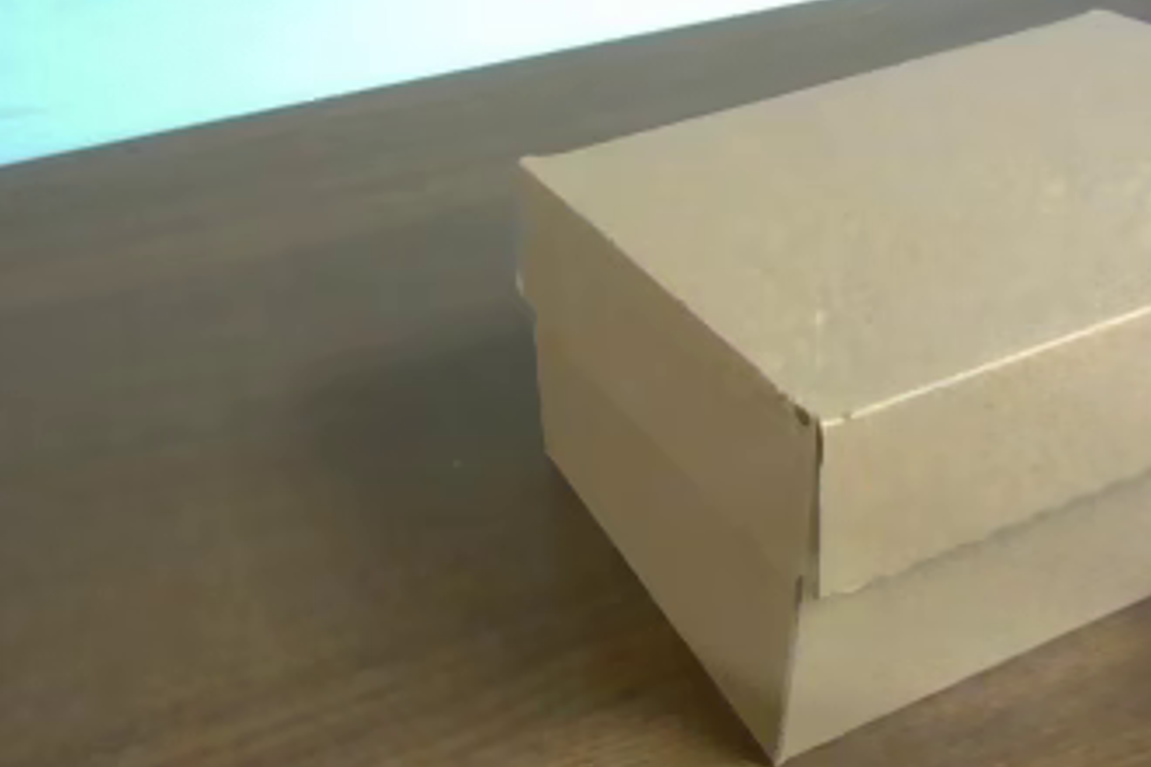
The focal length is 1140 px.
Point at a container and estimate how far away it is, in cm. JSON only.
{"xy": [1023, 336], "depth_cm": 21.4}
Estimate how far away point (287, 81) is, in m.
0.582
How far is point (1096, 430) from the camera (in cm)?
23.0
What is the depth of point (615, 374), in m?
0.272
